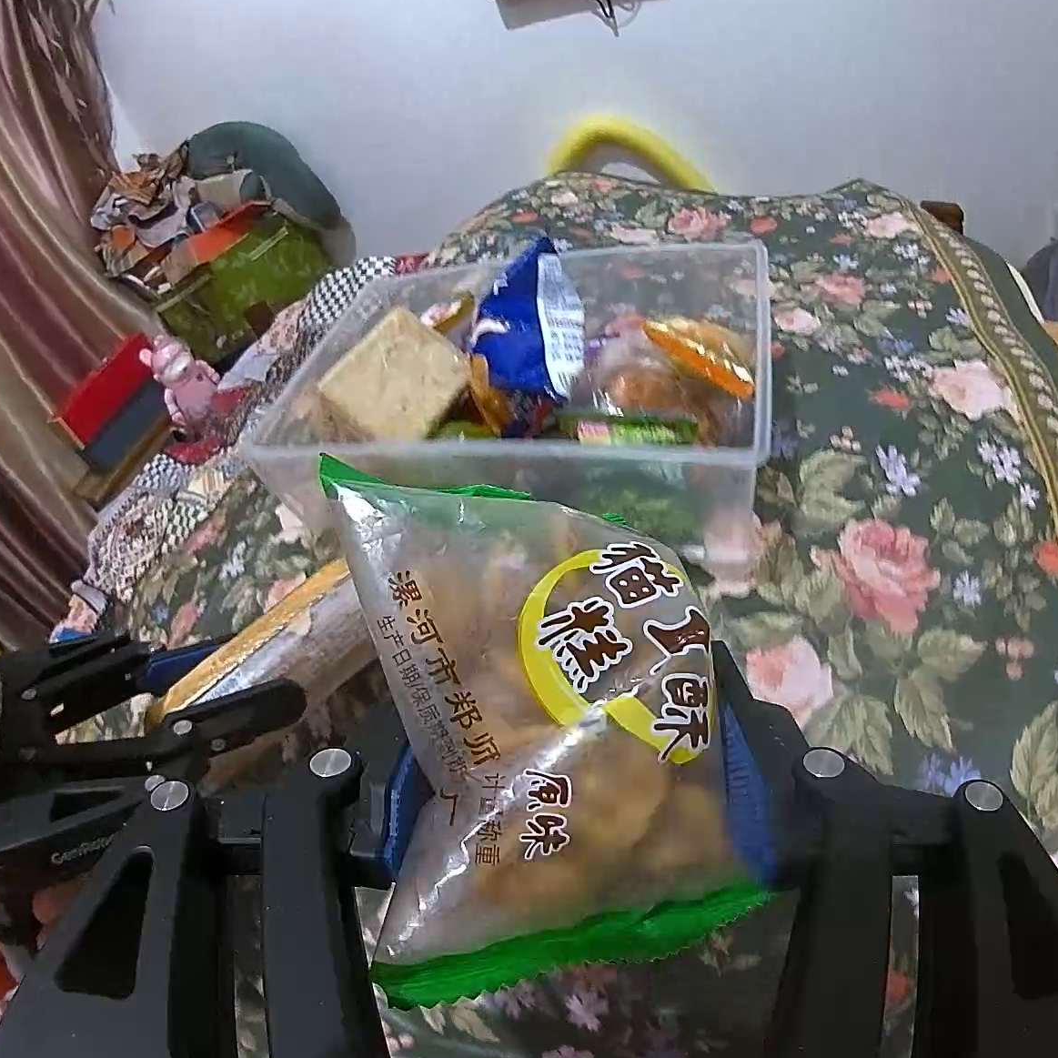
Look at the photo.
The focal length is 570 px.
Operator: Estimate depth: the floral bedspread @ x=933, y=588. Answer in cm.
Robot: Approximately 19.9 cm.
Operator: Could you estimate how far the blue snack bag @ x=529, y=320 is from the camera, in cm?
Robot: Approximately 24.4 cm.
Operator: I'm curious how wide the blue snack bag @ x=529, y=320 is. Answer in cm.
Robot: Approximately 4.9 cm.
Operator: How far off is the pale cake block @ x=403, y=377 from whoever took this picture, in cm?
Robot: Approximately 25.8 cm.
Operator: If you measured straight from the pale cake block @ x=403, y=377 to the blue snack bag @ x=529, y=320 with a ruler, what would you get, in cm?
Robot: Approximately 6.7 cm.
